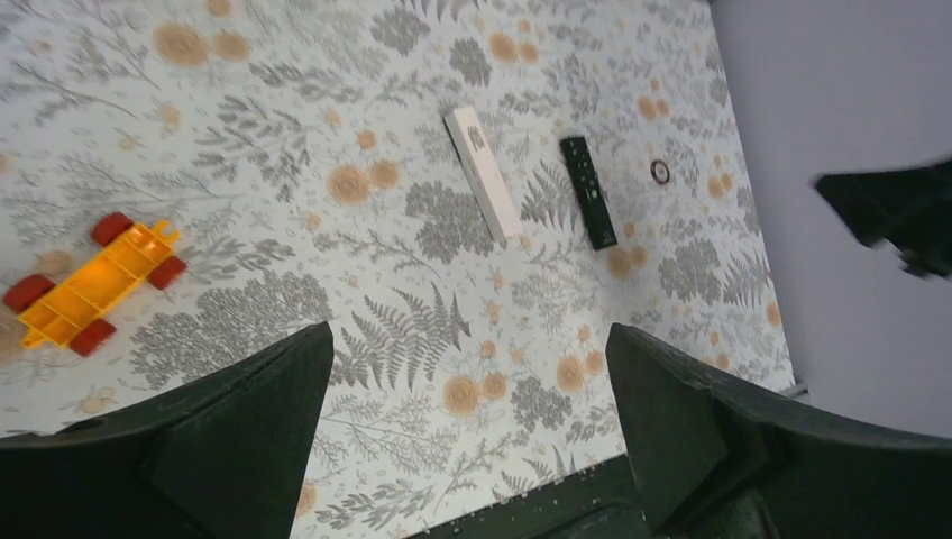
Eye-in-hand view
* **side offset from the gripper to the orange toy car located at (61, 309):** left by 28 centimeters
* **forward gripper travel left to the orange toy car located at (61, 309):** 11 centimeters
